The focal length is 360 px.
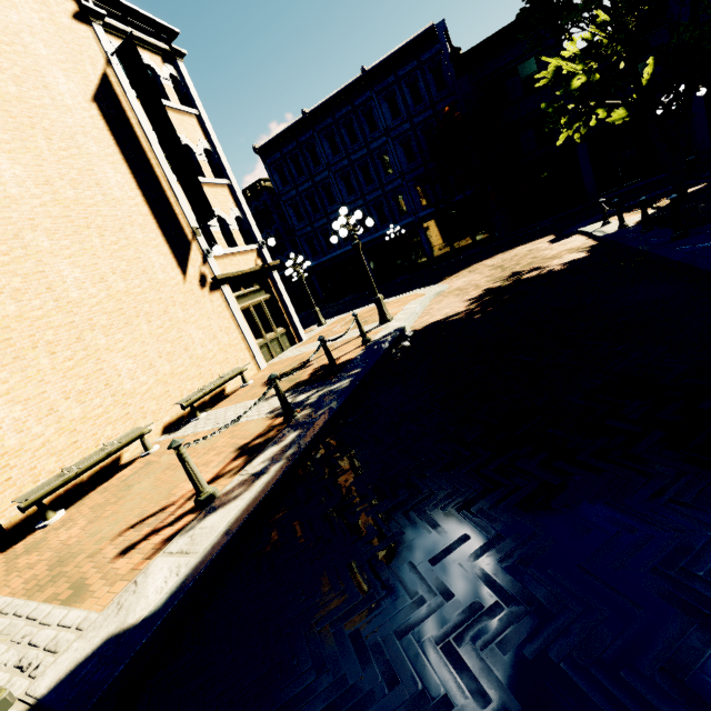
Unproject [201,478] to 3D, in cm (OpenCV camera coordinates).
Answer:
(-191, 152, 441)

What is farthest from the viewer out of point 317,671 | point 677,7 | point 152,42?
point 677,7

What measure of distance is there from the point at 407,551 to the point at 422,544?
127 mm

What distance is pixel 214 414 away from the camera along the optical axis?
8.64 meters

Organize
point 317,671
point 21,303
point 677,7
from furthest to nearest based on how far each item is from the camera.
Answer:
point 677,7 → point 21,303 → point 317,671

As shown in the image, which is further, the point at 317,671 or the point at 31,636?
the point at 31,636

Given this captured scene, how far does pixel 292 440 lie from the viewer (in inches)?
204

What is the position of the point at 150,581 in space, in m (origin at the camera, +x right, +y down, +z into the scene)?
(-1.92, 2.12, 3.33)

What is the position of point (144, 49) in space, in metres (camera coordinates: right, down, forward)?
(-6.86, -9.97, 11.59)

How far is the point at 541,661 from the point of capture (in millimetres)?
1727

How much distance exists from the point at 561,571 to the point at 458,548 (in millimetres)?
654

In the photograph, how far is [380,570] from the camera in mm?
2600

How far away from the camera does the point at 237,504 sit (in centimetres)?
405

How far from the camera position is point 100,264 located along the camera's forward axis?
857 cm

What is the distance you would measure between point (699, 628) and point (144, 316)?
34.8 feet

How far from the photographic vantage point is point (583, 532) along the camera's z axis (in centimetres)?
225

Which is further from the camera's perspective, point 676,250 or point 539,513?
point 676,250

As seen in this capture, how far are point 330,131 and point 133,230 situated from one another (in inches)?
856

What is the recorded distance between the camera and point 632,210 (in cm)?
1301

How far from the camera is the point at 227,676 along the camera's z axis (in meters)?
2.30

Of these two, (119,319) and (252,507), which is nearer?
(252,507)

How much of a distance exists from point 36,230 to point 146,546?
24.5 ft

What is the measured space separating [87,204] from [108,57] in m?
5.10
